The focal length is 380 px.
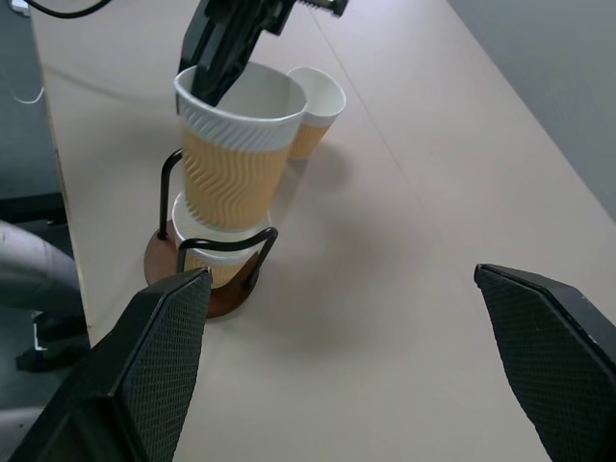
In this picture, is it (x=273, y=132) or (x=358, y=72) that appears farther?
(x=358, y=72)

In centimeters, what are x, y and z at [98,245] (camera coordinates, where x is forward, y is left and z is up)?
(34.0, 18.5, -1.3)

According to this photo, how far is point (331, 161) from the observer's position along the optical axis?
1.585ft

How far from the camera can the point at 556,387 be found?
0.232 feet

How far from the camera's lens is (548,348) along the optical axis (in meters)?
0.073

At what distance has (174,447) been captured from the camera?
7.4cm

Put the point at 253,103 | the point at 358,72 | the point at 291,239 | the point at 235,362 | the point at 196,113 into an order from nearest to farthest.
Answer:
1. the point at 196,113
2. the point at 253,103
3. the point at 235,362
4. the point at 291,239
5. the point at 358,72

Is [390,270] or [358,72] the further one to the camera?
[358,72]

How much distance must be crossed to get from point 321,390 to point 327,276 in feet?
0.372

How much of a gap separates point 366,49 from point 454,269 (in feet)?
1.276

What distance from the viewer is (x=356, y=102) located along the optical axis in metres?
0.553

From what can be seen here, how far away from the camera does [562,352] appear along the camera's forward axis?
69 millimetres

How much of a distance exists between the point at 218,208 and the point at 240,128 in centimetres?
6.7

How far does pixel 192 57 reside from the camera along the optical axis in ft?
0.693

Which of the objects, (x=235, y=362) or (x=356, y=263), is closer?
(x=235, y=362)

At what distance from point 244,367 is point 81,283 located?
158 mm

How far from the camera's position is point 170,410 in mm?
73

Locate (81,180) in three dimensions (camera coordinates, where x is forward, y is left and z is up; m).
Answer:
(0.363, 0.215, 0.050)

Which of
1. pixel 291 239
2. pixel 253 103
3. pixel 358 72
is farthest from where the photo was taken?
pixel 358 72

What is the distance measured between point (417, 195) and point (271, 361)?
29.5 centimetres

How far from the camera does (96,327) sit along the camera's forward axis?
31.0 centimetres

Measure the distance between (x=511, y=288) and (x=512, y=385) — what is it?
0.074 ft

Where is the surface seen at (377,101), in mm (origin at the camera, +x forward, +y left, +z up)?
(570, -112, 196)
